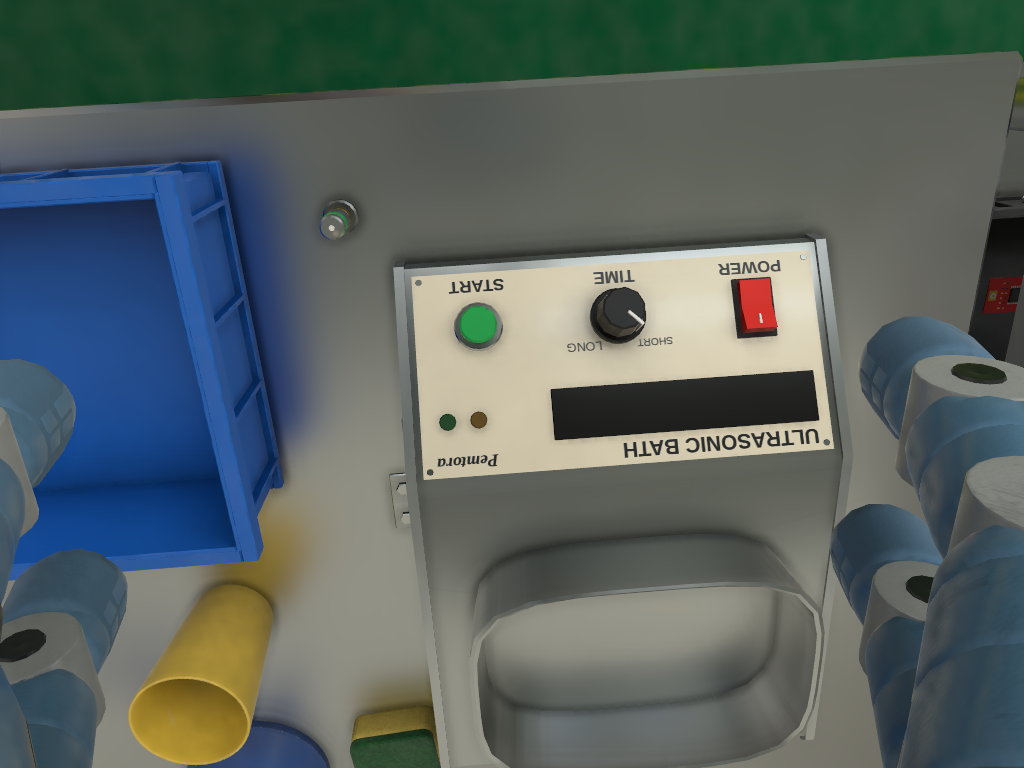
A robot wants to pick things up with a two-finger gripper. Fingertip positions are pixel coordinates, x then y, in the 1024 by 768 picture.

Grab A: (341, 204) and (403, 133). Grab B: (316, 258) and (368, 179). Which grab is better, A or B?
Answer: B

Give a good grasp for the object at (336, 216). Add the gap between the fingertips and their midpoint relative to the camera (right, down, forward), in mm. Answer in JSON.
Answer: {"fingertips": [[322, 242], [358, 194]], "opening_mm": 36, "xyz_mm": [-101, -98, 446]}

